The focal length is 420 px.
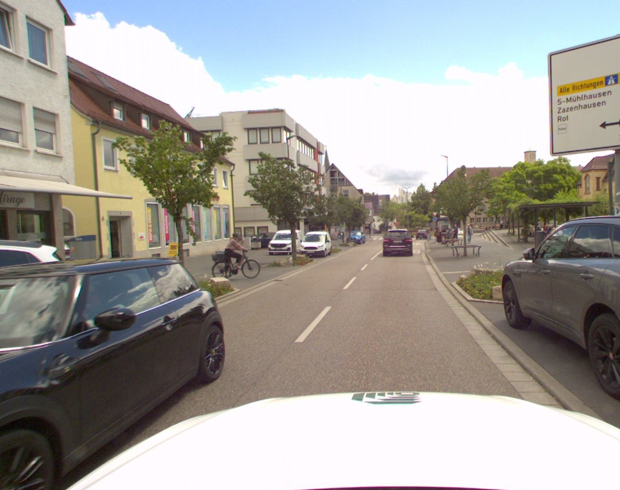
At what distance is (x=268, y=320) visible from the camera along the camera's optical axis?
801 centimetres

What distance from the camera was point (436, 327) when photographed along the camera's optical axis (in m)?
6.55

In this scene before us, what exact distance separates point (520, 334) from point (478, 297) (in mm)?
3156

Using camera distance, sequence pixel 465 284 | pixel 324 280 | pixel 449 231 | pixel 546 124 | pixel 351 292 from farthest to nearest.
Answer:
pixel 449 231 > pixel 324 280 > pixel 351 292 > pixel 465 284 > pixel 546 124

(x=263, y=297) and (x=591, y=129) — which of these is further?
(x=263, y=297)

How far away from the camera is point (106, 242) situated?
76.1 ft

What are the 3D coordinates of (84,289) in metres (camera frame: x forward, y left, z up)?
(4.58, 2.16, -0.43)

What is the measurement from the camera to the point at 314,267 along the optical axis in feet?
66.4

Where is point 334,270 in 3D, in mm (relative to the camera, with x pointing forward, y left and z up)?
(17849, -1197, -1092)

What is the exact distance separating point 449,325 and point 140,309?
487cm

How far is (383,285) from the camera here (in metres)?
12.0

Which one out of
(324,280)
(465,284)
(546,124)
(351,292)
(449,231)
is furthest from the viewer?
(449,231)

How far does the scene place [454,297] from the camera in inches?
374

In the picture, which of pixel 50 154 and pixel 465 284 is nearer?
pixel 465 284

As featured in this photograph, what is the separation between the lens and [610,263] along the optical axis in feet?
11.1

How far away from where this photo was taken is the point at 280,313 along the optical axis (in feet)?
28.8

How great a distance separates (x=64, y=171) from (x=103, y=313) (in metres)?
13.1

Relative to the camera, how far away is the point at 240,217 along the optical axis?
4709 cm

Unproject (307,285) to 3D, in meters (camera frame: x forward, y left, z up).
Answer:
(13.10, -0.05, -1.26)

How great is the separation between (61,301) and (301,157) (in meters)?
52.8

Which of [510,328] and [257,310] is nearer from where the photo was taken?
[510,328]

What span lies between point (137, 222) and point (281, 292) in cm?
1644

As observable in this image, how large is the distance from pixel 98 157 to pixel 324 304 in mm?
18045
